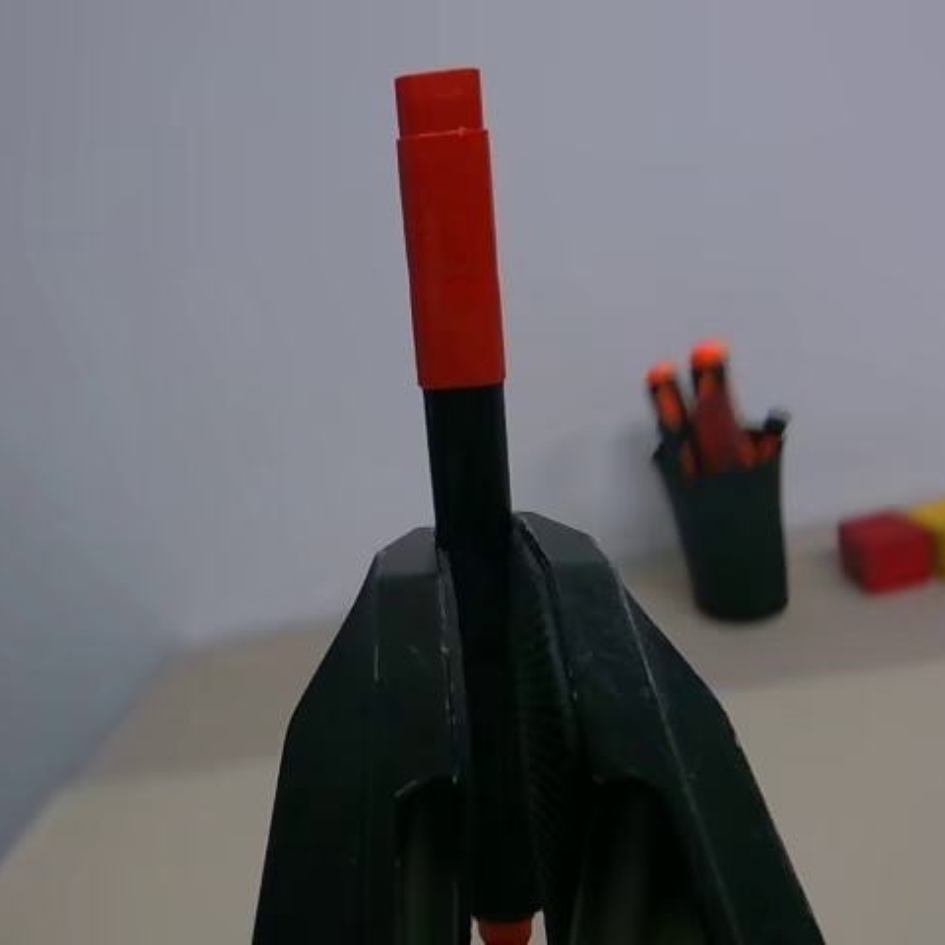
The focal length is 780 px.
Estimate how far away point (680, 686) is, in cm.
6.7
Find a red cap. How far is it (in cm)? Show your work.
Position in the image: (447, 258)
Edge pixels: (438, 71), (461, 387)
Apparent span = √((461 - 438)² + (387 - 71)²) = 317 px
Actual span ≈ 3.4 cm
Distance = focal length · actual span / apparent span = 780 · 3.4 / 317 = 8.4 cm
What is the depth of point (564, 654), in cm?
6.8
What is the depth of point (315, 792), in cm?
6.0
